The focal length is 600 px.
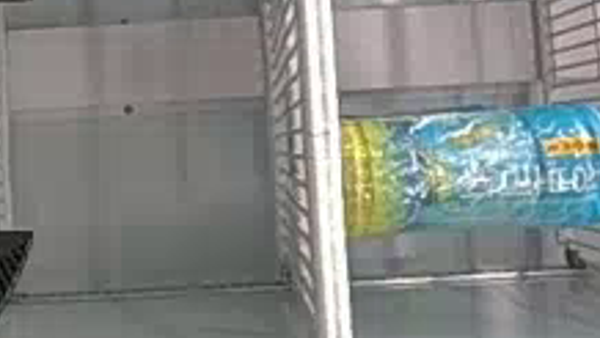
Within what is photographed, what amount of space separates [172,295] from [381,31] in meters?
0.337

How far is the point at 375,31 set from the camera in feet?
2.022

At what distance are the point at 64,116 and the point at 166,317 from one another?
0.244 metres

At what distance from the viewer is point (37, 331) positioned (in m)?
0.483

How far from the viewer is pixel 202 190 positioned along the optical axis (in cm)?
63.2

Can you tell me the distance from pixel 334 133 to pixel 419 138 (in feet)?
0.217

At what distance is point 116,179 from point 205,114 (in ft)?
0.384

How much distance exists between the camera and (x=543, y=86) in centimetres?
63.4

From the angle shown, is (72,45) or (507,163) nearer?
(507,163)

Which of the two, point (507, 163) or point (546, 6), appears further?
point (546, 6)

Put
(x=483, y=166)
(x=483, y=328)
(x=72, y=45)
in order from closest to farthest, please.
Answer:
(x=483, y=166)
(x=483, y=328)
(x=72, y=45)

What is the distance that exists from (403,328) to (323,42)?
0.885 ft

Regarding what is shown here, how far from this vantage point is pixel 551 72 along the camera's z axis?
62.7 centimetres

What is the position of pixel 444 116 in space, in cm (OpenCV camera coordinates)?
(7.8, -3.0, 34.0)

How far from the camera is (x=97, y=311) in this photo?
1.748 ft

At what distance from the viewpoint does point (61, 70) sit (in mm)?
587

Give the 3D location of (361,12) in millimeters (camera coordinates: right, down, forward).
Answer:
(62, -162, 614)

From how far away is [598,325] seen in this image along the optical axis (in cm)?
46.3

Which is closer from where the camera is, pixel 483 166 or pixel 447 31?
pixel 483 166

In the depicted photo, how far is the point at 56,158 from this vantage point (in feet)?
2.005

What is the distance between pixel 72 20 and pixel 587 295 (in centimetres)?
55.7

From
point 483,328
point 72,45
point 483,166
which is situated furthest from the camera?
point 72,45

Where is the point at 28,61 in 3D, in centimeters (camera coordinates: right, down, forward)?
(-28.0, -11.0, 58.2)
